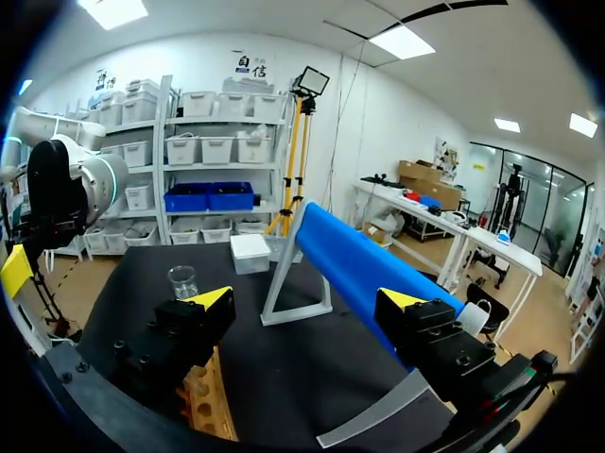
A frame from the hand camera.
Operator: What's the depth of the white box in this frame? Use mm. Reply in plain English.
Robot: From where the picture was taken, the white box is about 533 millimeters away.
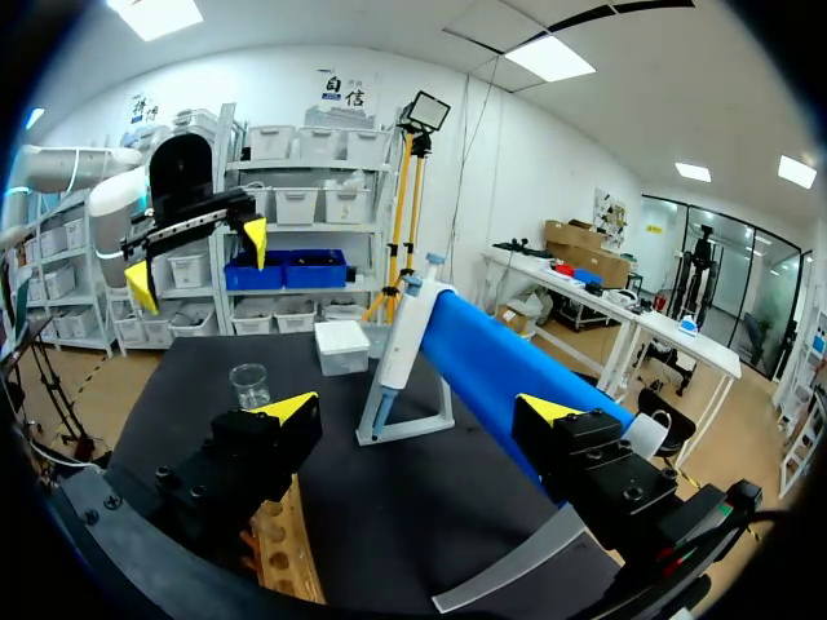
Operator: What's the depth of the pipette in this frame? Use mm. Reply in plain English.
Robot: From where the picture was taken, the pipette is about 265 millimeters away.
